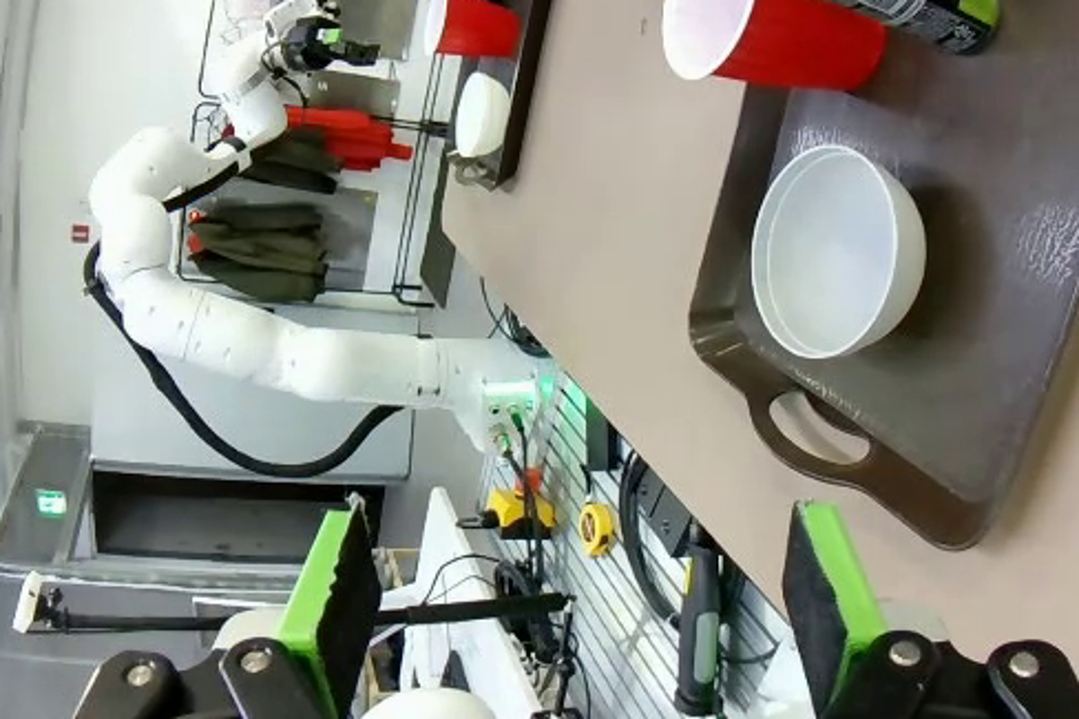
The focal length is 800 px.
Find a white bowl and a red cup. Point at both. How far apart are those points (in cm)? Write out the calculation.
White bowl: pixel (839, 231), depth ≈ 44.5 cm
Red cup: pixel (465, 25), depth ≈ 100.1 cm
Gap across the image ≈ 42.8 cm
Depth gap = 100.1 - 44.5 = 55.6 cm
Straight-line distance = sqrt(gap across the image^2 + depth gap^2) = sqrt(42.8^2 + 55.6^2) = 70.2 cm
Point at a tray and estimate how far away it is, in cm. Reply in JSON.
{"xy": [1002, 140], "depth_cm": 35.7}
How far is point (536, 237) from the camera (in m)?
0.93
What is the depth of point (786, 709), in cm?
61.2
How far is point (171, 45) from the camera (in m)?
3.95
